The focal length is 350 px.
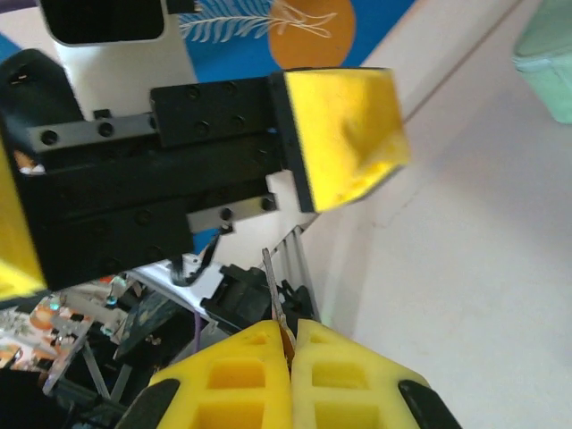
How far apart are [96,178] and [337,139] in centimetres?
9.2

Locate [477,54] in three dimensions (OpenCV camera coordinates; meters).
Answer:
(0.338, -0.275, 0.603)

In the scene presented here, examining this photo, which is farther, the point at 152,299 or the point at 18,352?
the point at 18,352

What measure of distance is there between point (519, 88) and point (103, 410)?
3.603 metres

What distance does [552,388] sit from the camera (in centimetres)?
23.6

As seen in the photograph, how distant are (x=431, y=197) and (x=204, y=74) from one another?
45.8 centimetres

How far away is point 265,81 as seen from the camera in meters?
0.157

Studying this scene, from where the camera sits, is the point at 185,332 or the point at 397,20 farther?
the point at 185,332

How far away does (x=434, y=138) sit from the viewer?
550 millimetres

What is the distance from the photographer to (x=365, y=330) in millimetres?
413

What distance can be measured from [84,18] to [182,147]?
2.26 inches

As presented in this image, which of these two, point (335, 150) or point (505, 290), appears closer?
point (335, 150)

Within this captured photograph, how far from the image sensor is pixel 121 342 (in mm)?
909

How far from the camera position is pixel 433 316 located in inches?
13.69

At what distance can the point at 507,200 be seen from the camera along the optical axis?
14.26 inches

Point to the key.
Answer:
[271,284]

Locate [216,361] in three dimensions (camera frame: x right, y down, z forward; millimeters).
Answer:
(-14, 30, 71)

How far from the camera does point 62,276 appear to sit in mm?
126
